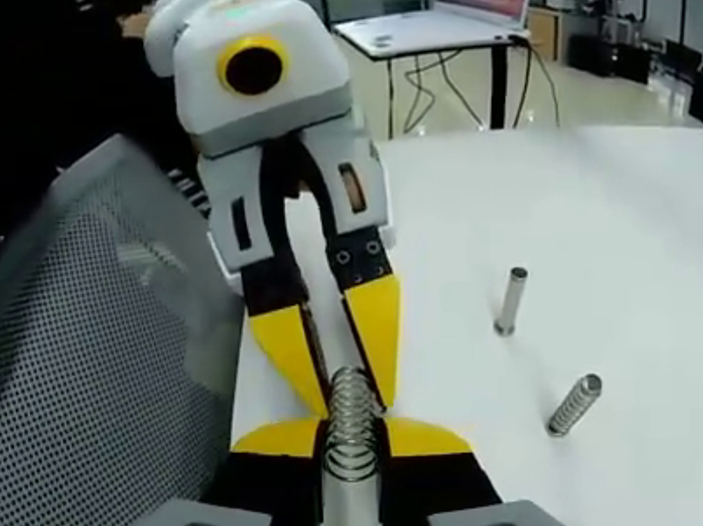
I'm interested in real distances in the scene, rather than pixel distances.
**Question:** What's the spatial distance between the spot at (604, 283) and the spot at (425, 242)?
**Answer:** 17.4 centimetres

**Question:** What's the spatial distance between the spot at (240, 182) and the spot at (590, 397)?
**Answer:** 20.7 centimetres

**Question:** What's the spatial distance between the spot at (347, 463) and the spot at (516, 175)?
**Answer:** 41.5 centimetres

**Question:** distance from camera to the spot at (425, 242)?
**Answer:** 34.6 centimetres

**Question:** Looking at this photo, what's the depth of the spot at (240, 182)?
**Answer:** 16.1 centimetres

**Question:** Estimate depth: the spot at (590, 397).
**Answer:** 15.7 centimetres

